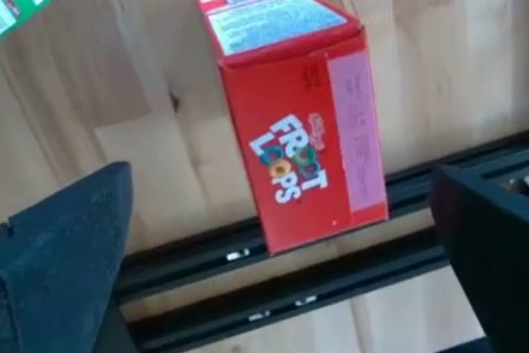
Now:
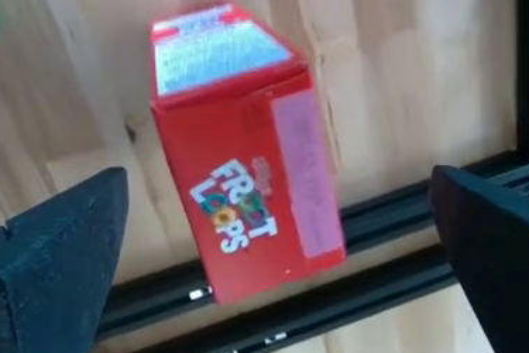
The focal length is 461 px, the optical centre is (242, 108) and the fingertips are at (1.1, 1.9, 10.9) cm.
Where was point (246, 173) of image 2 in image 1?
[302, 128]
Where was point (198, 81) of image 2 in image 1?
[260, 42]
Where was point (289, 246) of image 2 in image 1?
[338, 198]
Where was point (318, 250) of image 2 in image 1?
[363, 203]
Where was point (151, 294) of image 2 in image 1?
[190, 255]
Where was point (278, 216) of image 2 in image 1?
[329, 170]
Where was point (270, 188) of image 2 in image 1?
[323, 143]
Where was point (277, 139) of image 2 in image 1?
[331, 97]
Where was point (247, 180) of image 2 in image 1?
[302, 134]
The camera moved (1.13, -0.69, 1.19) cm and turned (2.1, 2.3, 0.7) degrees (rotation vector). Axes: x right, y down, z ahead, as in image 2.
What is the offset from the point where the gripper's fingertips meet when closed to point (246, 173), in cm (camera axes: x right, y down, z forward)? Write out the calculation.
Match in image 1: (302, 128)
Lens distortion: small
With the camera's turn undone = (302, 128) rotated by (-2.1, -2.3, -0.7) degrees = (284, 144)
Parallax in x = 284 - 246 = 38 px
Pixels from centre = 284 - 242 = 42 px
Depth = (focal length · move right - pixels from centre · move ahead) / parallax = (461 · 1.13 - 42 · 1.19) / 38 = (520.93 - 49.98) / 38 = 470.95 / 38 = 12.4 cm
Right of the camera = (x - centre x) · depth / focal length = (246 - 242) · 12.4 / 461 = 0.1 cm
Down from the camera = (y - centre y) · depth / focal length = (173 - 108) · 12.4 / 461 = 1.7 cm
From the fingertips = (right, down, depth) - fingertips = (0.1, 1.7, 12.4) - (1.1, 1.9, 10.9) = (-1.0, -0.2, 1.5) cm
Would the fingertips close on that exact spot? maybe
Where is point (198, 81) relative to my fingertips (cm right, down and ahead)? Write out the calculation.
Match in image 1: (260, 42)
Lens distortion: small
With the camera's turn undone = (260, 42) rotated by (-2.1, -2.3, -0.7) degrees = (241, 59)
Parallax in x = 241 - 198 = 43 px
Pixels from centre = 241 - 242 = -1 px
Depth = (focal length · move right - pixels from centre · move ahead) / parallax = (461 · 1.13 - (-1) · 1.19) / 43 = (520.93 - (-1.19)) / 43 = 522.12 / 43 = 12.1 cm
Right of the camera = (x - centre x) · depth / focal length = (198 - 242) · 12.1 / 461 = -1.2 cm
Down from the camera = (y - centre y) · depth / focal length = (81 - 108) · 12.1 / 461 = -0.7 cm
From the fingertips = (right, down, depth) - fingertips = (-1.2, -0.7, 12.1) - (1.1, 1.9, 10.9) = (-2.3, -2.6, 1.2) cm
Would the fingertips close on that exact spot? no
